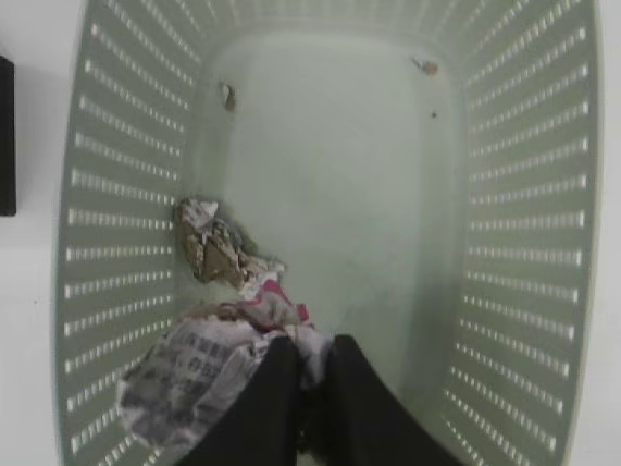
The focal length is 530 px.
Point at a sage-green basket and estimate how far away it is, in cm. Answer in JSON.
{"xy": [422, 201], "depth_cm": 24.6}
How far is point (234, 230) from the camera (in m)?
0.238
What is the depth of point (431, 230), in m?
0.246
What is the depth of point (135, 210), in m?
0.204
